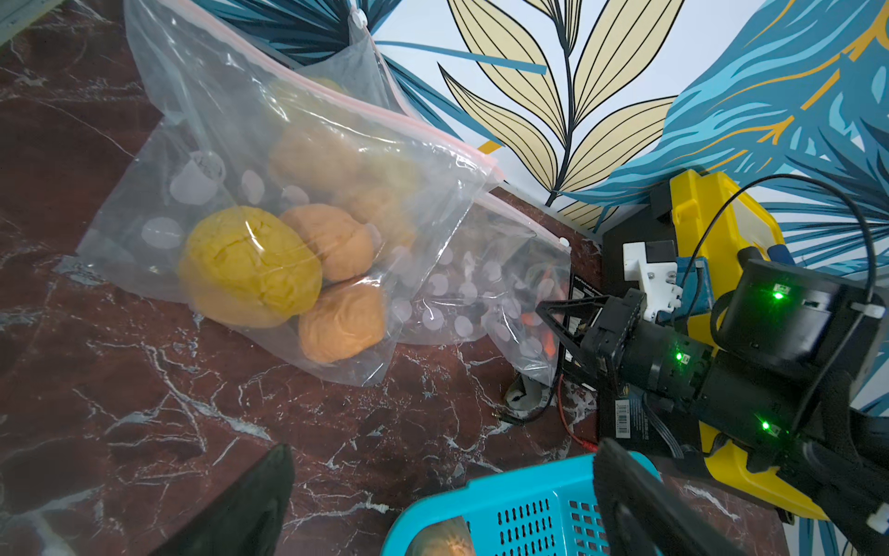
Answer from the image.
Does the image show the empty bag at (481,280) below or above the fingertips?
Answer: above
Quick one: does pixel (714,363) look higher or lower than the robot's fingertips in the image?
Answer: higher
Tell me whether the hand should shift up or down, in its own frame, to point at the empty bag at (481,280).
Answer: down
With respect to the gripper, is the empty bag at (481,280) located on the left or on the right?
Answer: right
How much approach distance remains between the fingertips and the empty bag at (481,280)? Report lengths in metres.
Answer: 0.296
